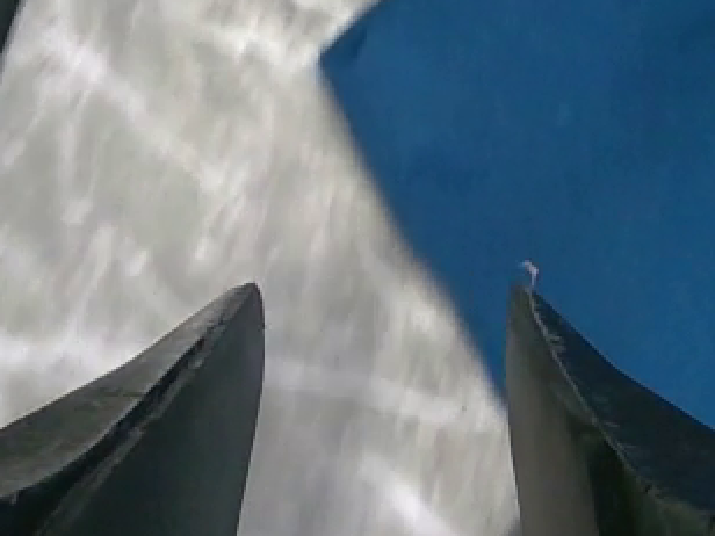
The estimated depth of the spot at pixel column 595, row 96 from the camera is 19.2 centimetres.
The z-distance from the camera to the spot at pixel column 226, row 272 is 20.4 centimetres.
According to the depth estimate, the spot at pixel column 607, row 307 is 20.5 centimetres from the camera.
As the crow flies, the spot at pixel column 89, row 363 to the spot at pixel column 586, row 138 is 12.0 centimetres.
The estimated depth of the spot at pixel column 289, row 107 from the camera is 19.4 centimetres.
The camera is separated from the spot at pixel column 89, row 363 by 20.8 centimetres.
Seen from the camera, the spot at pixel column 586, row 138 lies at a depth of 19.4 centimetres.
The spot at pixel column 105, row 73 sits 19.0 centimetres from the camera.
